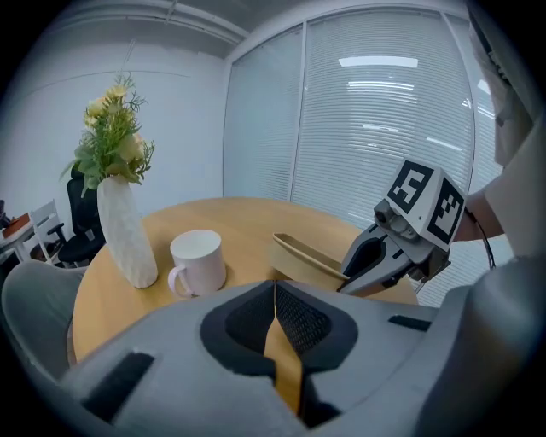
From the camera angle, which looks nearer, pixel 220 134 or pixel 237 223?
pixel 237 223

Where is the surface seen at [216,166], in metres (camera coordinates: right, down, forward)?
(-0.758, -0.684, 1.564)

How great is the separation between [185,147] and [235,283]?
1769mm

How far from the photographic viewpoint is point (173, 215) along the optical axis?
473 millimetres

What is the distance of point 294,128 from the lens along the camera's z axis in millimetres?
836

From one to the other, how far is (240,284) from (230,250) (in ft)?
0.372

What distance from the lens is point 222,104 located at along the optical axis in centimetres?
129.2

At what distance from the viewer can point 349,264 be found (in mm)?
173

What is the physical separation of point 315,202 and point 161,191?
174.3cm

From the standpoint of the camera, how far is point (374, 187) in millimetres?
616

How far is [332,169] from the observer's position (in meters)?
0.758

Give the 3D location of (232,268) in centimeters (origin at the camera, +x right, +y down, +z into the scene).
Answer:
(-9.0, 11.1, 26.7)

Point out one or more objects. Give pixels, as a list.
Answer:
- container (303, 254)

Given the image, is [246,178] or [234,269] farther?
[246,178]

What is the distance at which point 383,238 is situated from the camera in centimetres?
14.6

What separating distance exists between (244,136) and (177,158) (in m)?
0.873

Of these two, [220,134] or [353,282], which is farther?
[220,134]

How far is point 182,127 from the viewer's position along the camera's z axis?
3.864ft
